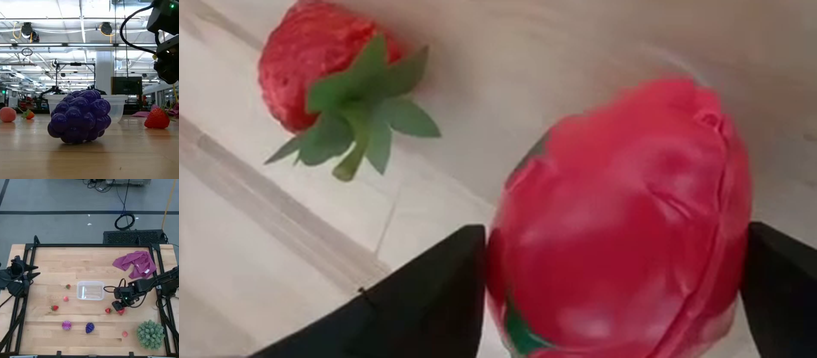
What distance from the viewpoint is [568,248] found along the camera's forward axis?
0.090 meters

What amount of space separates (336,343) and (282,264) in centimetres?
13.5

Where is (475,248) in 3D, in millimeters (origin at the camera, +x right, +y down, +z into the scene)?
(-3, 11, 94)

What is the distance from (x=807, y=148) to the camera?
0.103 metres

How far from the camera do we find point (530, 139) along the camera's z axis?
0.128 metres

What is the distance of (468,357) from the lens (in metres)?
0.091

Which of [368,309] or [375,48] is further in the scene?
[375,48]

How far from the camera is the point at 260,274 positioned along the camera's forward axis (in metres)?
0.197

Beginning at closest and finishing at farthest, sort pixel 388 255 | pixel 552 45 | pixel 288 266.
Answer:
1. pixel 552 45
2. pixel 388 255
3. pixel 288 266

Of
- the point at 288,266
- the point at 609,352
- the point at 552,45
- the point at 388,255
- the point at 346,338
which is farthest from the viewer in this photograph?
the point at 288,266

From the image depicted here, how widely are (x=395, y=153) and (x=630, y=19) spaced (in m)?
0.071

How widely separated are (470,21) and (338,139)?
3.9 centimetres

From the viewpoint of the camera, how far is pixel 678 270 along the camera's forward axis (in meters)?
0.086

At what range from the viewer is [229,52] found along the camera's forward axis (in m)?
0.153

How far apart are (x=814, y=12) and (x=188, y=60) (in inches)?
6.19

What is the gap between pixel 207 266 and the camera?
0.207 m

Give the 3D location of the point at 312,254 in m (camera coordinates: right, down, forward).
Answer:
(-0.057, 0.023, 0.180)

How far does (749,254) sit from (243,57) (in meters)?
0.133

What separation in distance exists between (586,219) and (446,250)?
23 millimetres

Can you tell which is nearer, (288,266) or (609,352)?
(609,352)

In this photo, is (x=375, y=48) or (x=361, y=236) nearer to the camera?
(x=375, y=48)

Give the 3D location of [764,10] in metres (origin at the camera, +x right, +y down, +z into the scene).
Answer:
(0.048, -0.030, 0.095)

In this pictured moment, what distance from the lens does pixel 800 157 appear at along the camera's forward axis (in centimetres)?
10.4
